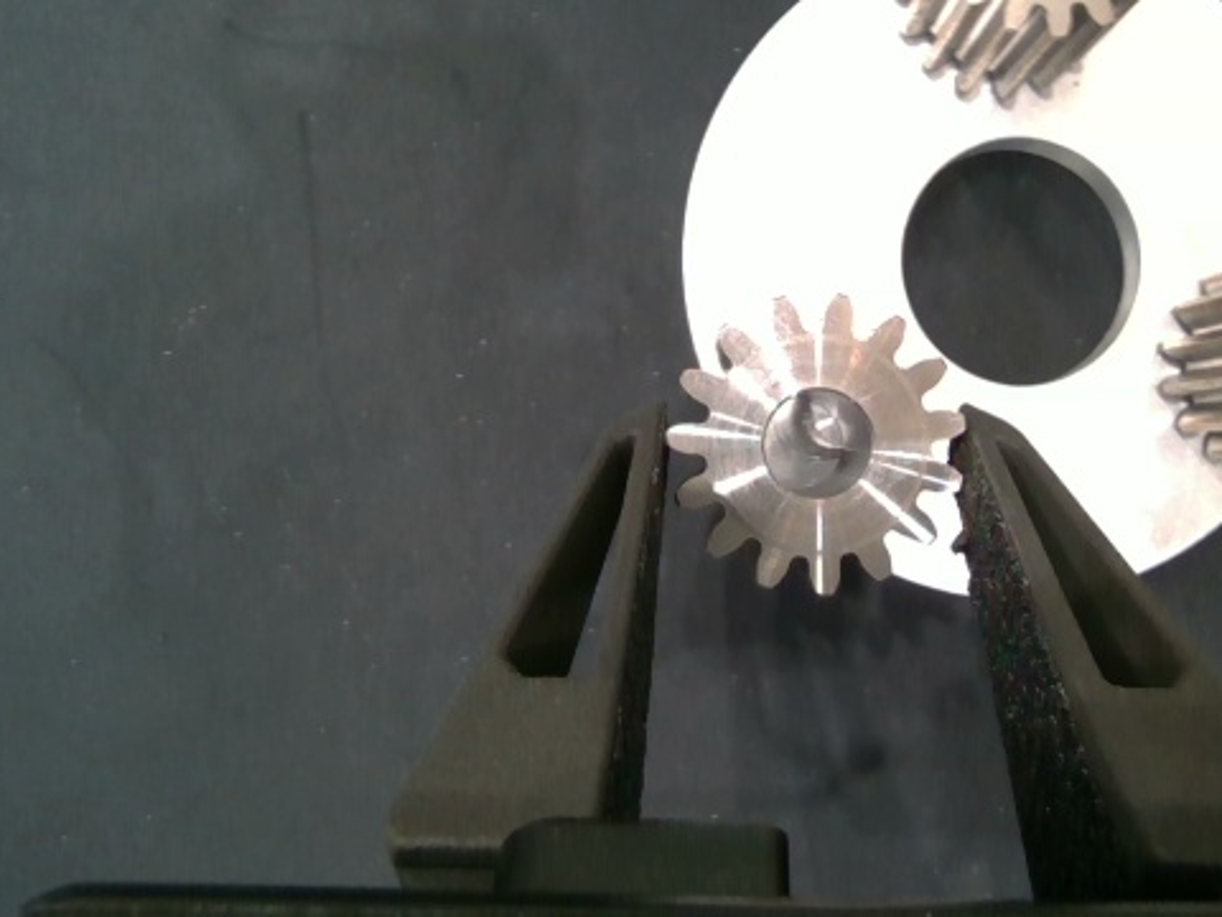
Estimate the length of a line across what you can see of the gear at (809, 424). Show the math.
Real size ≈ 3.6 cm
Edges: (774, 311), (851, 554)
Apparent size = √((851 - 774)² + (554 - 311)²) = 255 px
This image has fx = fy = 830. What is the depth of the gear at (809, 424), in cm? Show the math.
Distance = focal length × real size / apparent size = 830 × 3.6 / 255 = 11.7 cm
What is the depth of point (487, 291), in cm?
17.0
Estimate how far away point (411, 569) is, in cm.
17.0
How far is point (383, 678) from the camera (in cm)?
17.0
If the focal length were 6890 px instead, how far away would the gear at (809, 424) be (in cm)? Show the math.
Distance = focal length × real size / apparent size = 6890 × 3.6 / 255 = 97.3 cm
